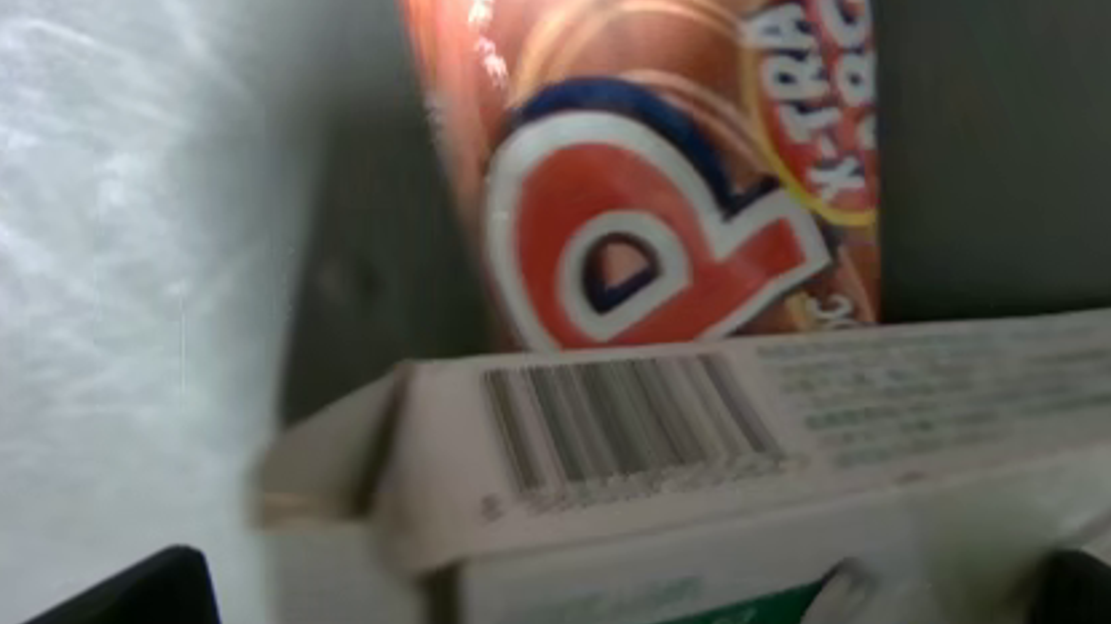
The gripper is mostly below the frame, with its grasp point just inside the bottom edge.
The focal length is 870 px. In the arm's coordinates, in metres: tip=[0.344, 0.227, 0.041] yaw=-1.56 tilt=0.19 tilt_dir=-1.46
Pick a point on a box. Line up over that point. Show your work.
Box: at (710, 531)
Spot straight below the gripper: (605, 597)
Gap right in the picture ~ 0.006 m
Gap up in the picture ~ 0.023 m
Picture right, in the arm's axes = (cos(yaw), sin(yaw)) = (cos(-1.56), sin(-1.56)) = (0.011, -1.000)
Picture up, in the arm's axes = (-sin(yaw), cos(yaw)) = (1.000, 0.011)
Move = gap right * picture right + gap up * picture up = 0.006 * (0.011, -1.000) + 0.023 * (1.000, 0.011) = (0.023, -0.006) m
Target = tip + move = (0.344, 0.227) + (0.023, -0.006) = (0.367, 0.221) m
Distance to move = sqrt(0.023**2 + (-0.006)**2) = 0.024 m
Lined up already (within 0.02 m)? 0.024 >= 0.02, so no
